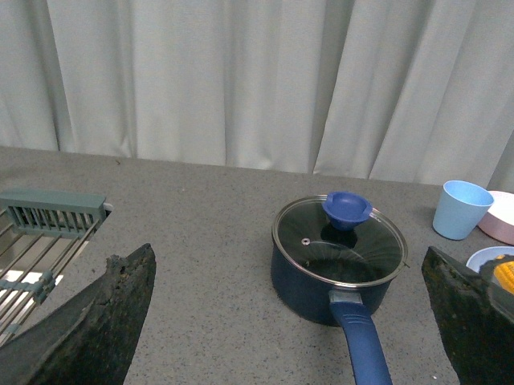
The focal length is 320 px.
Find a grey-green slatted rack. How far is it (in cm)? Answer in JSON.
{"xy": [46, 224], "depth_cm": 61.4}
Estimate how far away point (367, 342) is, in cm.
27.7
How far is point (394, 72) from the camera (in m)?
0.594
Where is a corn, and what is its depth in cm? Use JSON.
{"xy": [503, 272], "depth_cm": 43.5}
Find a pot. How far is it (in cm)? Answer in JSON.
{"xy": [318, 288], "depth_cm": 35.3}
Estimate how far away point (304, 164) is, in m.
0.700
